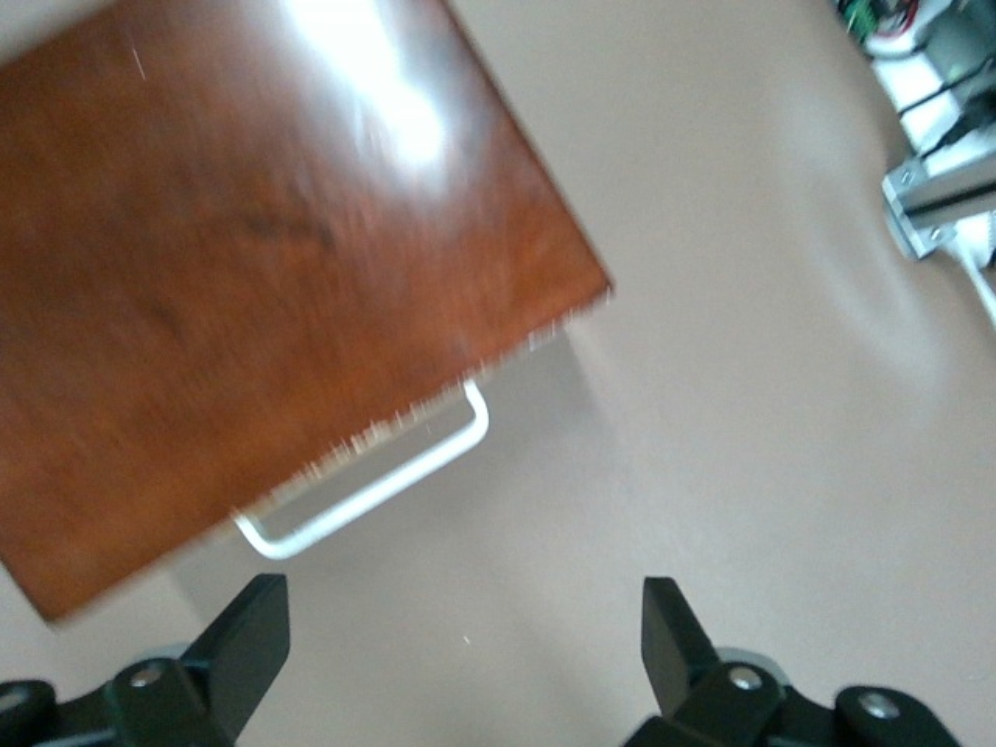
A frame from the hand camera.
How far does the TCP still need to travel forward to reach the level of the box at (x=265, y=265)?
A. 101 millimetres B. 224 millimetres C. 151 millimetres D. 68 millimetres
C.

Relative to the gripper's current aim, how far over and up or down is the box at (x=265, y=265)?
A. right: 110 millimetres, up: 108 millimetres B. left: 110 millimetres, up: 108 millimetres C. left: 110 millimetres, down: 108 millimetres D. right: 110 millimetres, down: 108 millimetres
B.

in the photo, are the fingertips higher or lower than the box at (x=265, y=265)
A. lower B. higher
A.

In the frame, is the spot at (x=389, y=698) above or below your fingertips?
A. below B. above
A.

